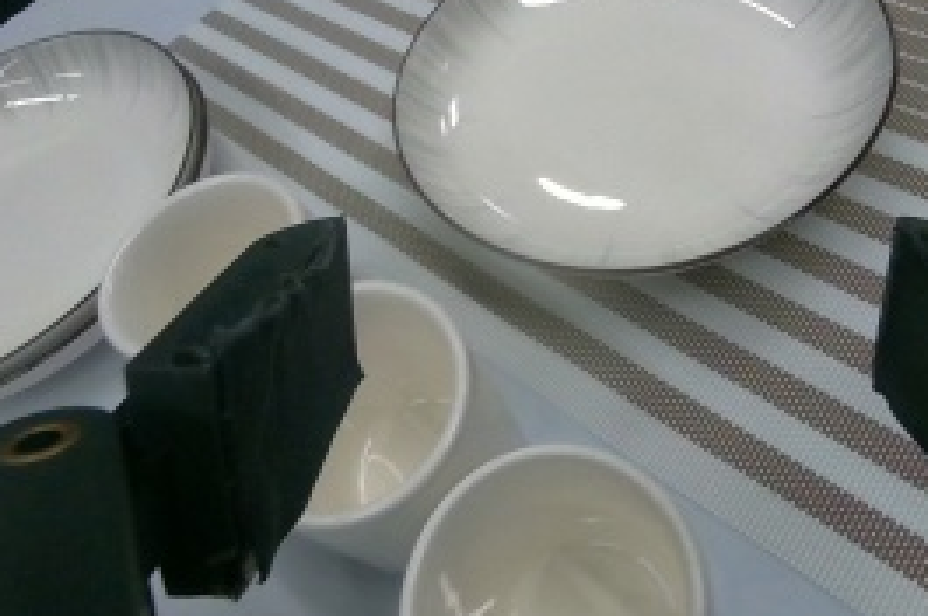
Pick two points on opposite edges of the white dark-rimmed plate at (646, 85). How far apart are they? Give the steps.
Physical span ≈ 17.9 cm
Edges: (397, 89), (894, 89)
Span in pixels = 894 - 397 = 497 px
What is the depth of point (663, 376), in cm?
24.1
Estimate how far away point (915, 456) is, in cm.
21.2
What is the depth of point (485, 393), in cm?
19.0
